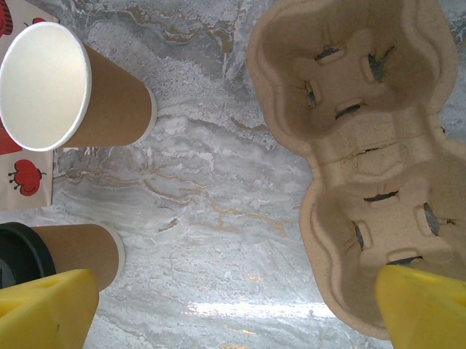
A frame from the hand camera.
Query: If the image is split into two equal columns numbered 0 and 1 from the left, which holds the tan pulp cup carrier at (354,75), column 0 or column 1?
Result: column 1
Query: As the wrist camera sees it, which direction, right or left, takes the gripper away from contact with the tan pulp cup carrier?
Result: left
